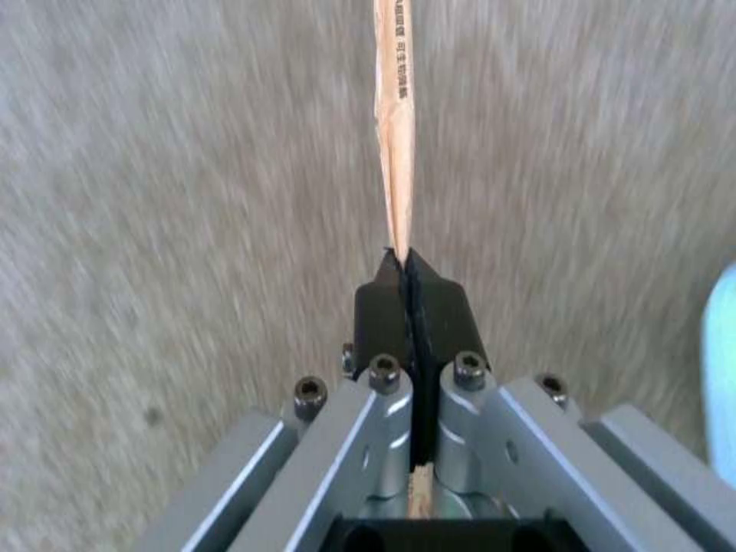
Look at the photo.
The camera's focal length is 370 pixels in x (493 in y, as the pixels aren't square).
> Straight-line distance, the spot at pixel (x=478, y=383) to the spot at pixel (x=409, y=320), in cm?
3.0 cm
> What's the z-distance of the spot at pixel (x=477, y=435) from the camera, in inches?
3.5 in
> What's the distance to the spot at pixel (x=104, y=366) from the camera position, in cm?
18.3 cm
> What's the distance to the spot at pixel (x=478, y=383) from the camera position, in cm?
9.3 cm
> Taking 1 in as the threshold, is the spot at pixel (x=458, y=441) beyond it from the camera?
yes
